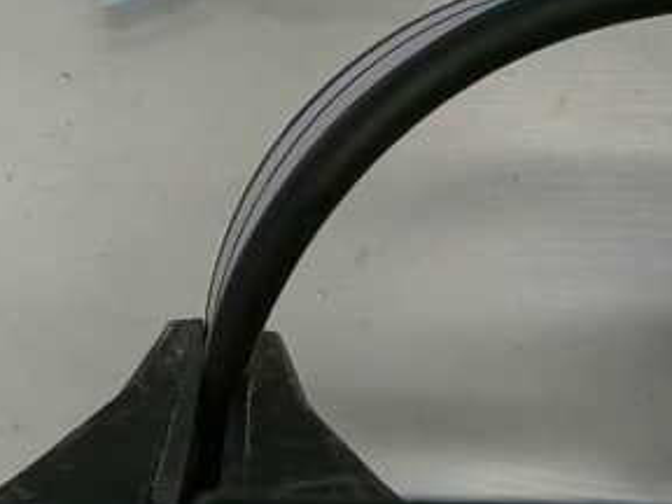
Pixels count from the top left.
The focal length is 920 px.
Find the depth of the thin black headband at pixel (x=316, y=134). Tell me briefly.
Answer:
The depth is 4.7 in.
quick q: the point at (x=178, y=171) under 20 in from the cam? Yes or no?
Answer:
Yes.
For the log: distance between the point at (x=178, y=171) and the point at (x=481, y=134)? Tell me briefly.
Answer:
approx 4.2 in
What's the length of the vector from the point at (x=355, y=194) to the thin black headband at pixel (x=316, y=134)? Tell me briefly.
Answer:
I'd say 7.8 in.
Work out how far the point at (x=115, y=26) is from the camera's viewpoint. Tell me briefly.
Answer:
The point at (x=115, y=26) sits about 12.8 in away.
